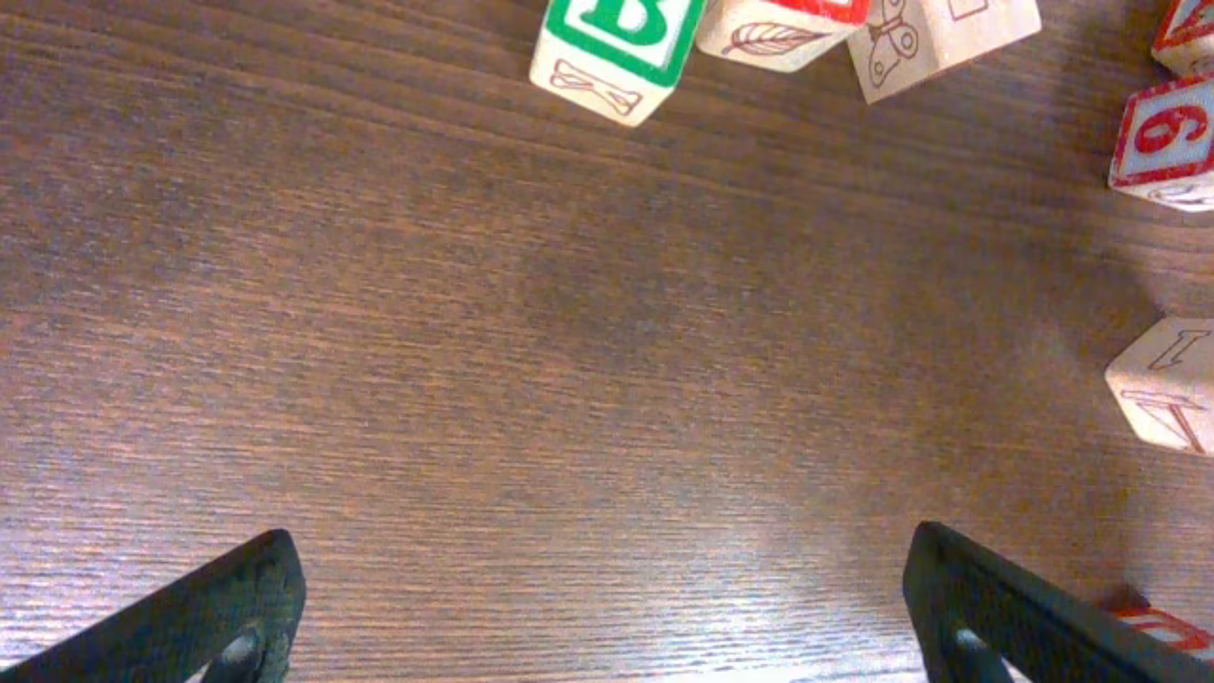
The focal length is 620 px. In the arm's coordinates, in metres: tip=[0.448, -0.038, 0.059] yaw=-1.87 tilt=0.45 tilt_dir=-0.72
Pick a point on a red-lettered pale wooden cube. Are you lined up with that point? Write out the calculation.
Red-lettered pale wooden cube: at (1161, 171)
Spot straight below the gripper: (557, 459)
Offset right in the picture ≈ 0.169 m
Offset up in the picture ≈ 0.079 m
Picture right, in the arm's axes = (cos(yaw), sin(yaw)) = (cos(-1.87), sin(-1.87)) = (-0.295, -0.956)
Picture up, in the arm's axes = (-sin(yaw), cos(yaw)) = (0.956, -0.295)
Move = offset right × picture right + offset up × picture up = 0.169 × (-0.295, -0.956) + 0.079 × (0.956, -0.295) = (0.026, -0.185) m
Goal = tip + move = (0.448, -0.038) + (0.026, -0.185) = (0.474, -0.223) m
Length of the move = √(0.026² + (-0.185)²) = 0.187 m
Lined up (within 0.02 m)? 0.187 ≥ 0.02, so no
